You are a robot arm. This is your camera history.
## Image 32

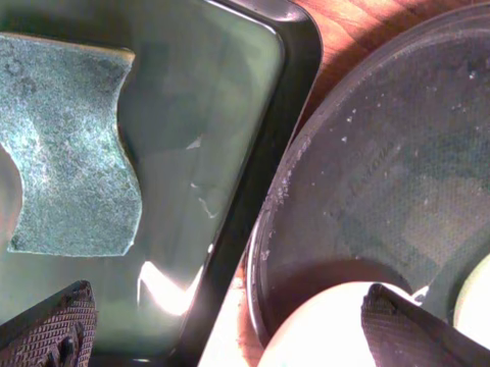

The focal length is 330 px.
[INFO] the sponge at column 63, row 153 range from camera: 6.5 inches
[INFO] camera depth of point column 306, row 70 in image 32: 7.4 inches
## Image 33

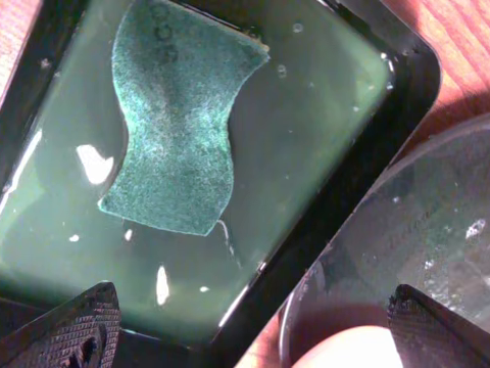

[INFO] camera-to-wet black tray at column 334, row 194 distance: 9.3 inches
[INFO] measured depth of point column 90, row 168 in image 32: 6.9 inches
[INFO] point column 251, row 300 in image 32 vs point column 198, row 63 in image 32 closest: point column 198, row 63 in image 32
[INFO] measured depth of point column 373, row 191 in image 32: 10.5 inches
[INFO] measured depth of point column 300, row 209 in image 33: 9.5 inches
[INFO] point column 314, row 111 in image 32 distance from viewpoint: 8.2 inches
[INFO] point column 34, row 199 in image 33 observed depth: 7.8 inches
